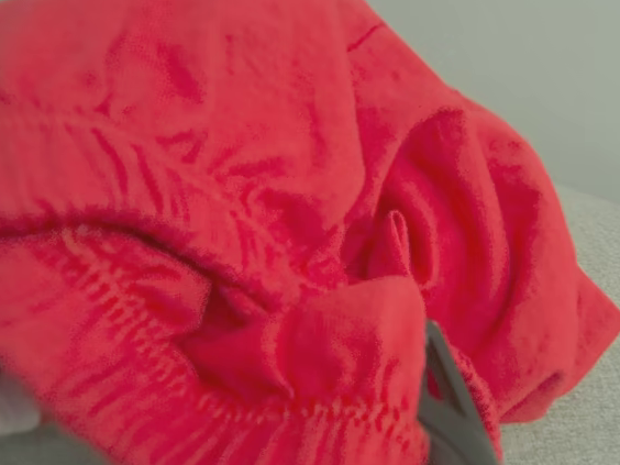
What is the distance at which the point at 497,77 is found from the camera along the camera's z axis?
0.542m

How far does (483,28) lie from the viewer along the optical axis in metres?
0.497

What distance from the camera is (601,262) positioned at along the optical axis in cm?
27.5

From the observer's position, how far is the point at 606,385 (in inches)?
8.24

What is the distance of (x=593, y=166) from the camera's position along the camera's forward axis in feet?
2.155

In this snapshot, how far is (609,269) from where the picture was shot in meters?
0.273
